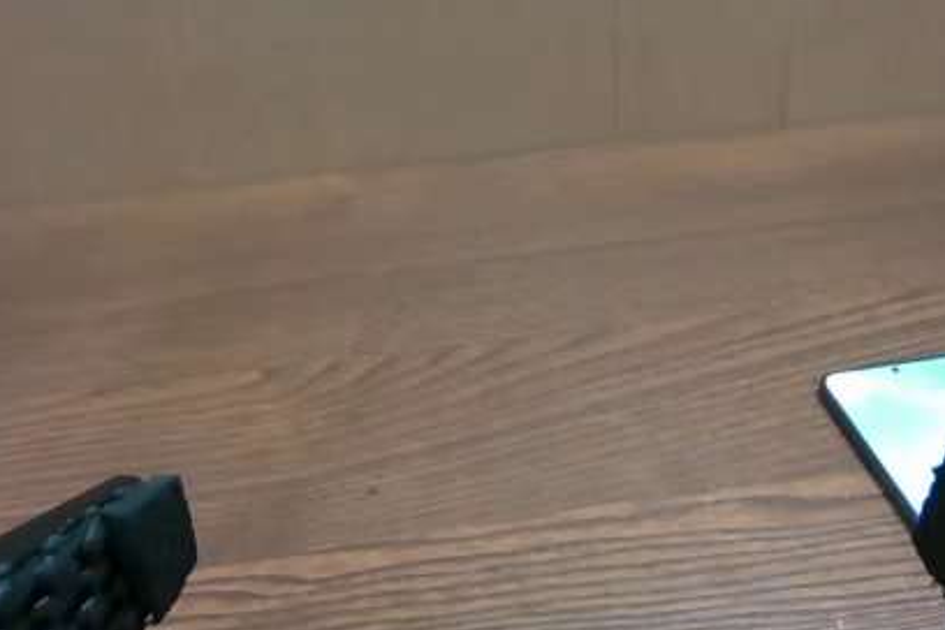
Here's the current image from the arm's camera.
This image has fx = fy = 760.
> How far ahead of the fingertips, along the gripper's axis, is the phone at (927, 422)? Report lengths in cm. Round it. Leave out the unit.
19
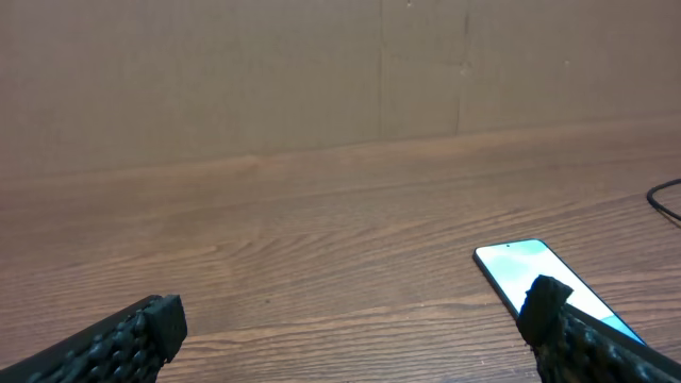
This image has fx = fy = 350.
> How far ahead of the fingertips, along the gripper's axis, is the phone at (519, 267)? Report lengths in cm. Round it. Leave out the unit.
19
